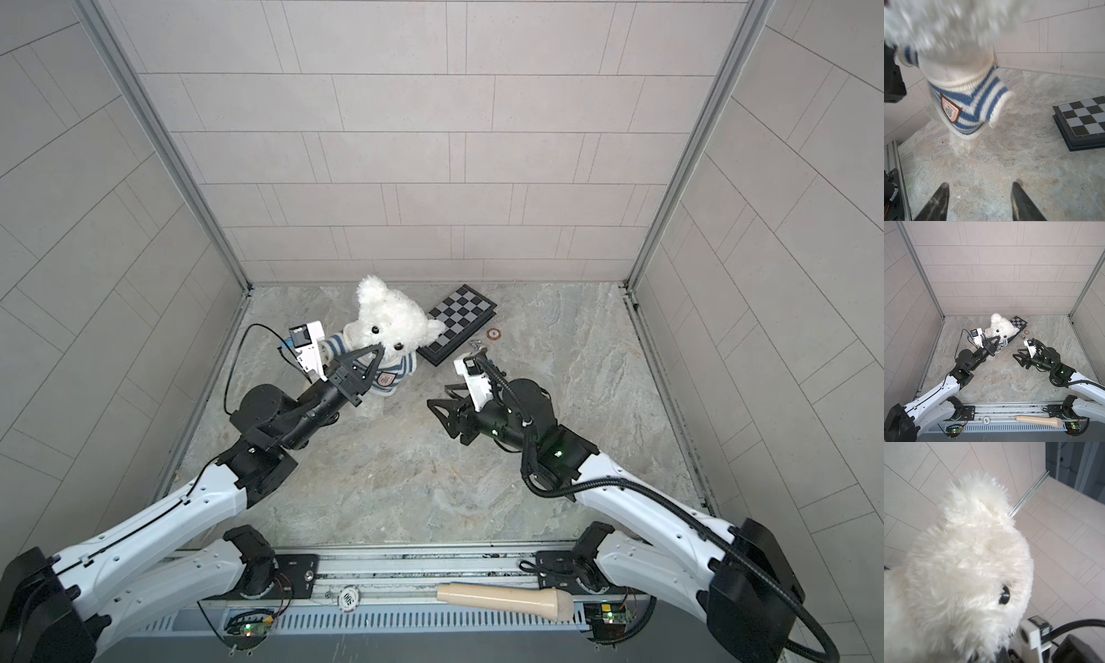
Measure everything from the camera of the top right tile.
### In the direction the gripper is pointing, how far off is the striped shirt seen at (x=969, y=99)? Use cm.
The striped shirt seen at (x=969, y=99) is 5.5 centimetres ahead.

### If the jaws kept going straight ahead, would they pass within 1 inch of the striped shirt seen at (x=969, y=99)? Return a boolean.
false

